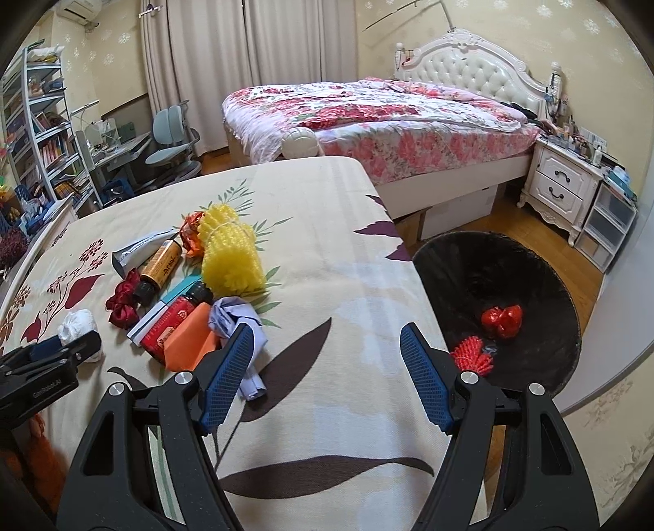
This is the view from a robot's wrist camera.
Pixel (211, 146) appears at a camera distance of 2487 millimeters.
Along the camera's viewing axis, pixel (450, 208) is 1144 millimeters out.
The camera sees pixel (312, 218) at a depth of 272 millimeters.
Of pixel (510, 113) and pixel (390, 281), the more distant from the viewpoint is pixel (510, 113).
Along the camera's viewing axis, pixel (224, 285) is 175 millimeters out.
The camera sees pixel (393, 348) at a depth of 162 millimeters.
